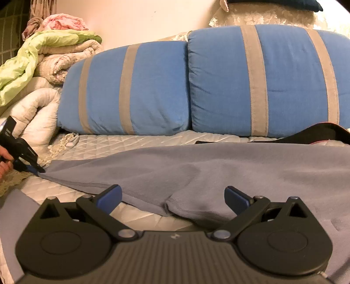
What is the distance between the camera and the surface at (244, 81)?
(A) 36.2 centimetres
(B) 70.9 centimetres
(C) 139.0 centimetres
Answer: A
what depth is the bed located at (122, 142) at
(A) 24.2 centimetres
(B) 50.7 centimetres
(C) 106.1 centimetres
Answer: B
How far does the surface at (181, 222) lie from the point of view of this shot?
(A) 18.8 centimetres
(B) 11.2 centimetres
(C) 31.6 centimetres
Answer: A
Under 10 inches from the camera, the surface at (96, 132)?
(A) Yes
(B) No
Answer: B
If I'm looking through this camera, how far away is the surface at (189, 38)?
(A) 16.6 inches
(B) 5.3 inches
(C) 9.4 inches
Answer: A
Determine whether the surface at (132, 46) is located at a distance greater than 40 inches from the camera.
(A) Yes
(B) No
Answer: B
